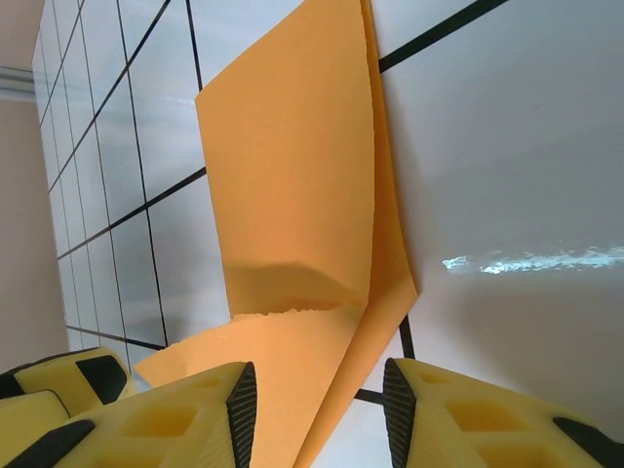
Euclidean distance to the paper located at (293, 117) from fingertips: 3.6 in.
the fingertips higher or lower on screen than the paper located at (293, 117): Lower.
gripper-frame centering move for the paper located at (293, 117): Left 0.3 in, up 1.9 in.
